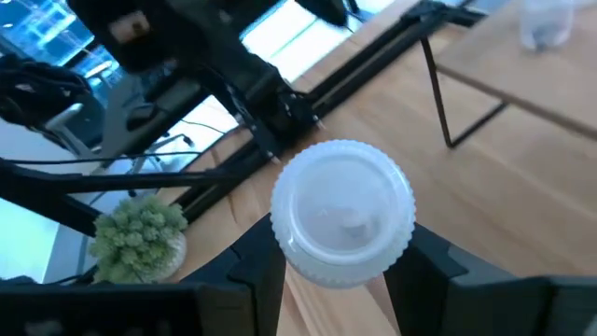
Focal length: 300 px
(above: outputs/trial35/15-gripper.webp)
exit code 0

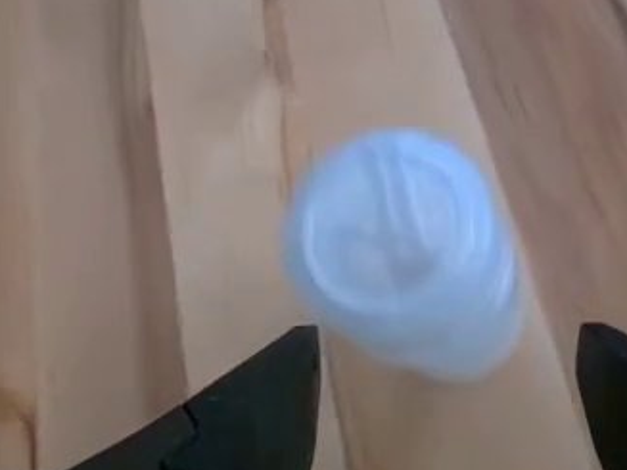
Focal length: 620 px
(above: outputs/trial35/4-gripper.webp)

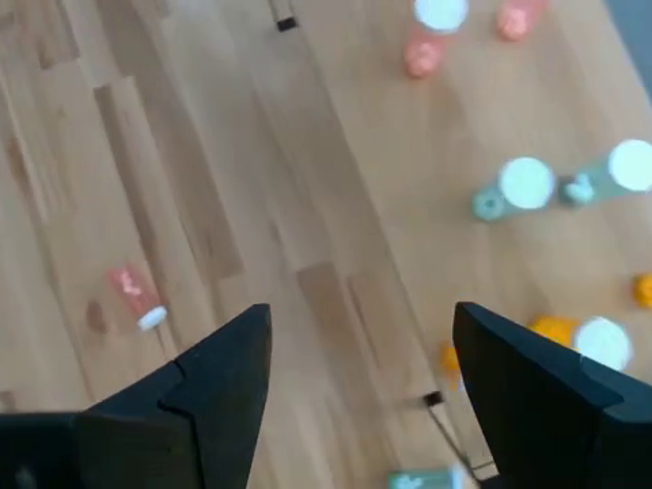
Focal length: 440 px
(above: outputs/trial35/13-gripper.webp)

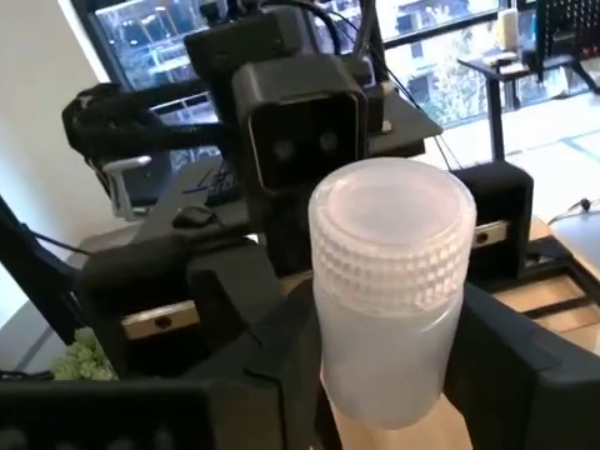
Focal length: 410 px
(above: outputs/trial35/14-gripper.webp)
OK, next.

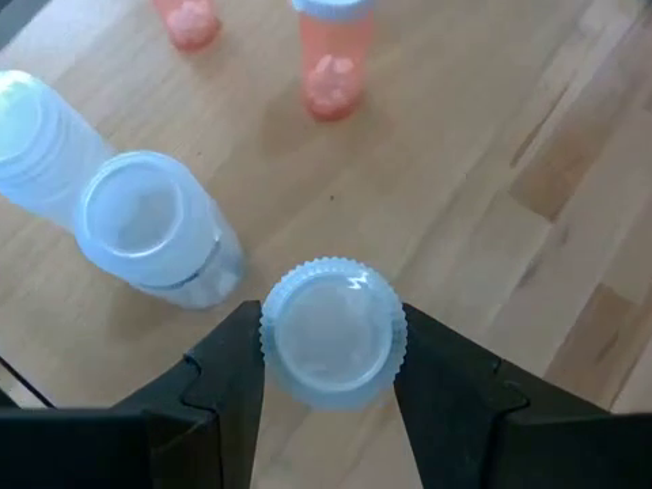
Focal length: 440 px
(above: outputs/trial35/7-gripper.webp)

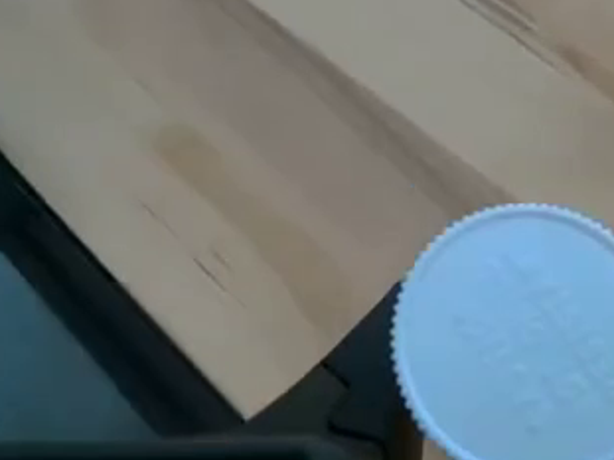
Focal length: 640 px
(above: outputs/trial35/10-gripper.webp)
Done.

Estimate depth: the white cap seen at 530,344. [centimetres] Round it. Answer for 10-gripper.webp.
6 centimeters

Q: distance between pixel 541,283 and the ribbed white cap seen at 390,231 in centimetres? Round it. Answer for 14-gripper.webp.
62 centimeters

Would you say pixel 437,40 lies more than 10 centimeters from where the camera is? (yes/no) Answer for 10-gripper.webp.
Yes

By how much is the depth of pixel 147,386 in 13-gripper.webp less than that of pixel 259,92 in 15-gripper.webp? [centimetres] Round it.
43 centimeters

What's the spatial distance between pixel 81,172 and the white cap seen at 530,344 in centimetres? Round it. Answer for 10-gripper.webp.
20 centimeters

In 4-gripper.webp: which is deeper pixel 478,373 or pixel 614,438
Pixel 478,373

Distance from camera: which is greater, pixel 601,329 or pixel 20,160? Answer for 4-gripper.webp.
Pixel 20,160

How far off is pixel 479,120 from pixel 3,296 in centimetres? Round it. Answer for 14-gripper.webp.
383 centimeters

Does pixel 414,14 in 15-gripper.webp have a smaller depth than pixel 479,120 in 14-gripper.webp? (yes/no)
Yes

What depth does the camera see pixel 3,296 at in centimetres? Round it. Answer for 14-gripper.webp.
282 centimeters

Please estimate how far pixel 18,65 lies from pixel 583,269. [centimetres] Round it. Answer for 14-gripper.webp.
362 centimeters

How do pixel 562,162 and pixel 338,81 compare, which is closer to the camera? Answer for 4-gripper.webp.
Pixel 562,162

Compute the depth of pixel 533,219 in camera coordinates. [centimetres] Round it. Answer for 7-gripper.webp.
32 centimeters

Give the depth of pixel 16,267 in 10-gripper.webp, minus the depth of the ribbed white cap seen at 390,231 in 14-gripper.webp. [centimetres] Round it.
16 centimeters

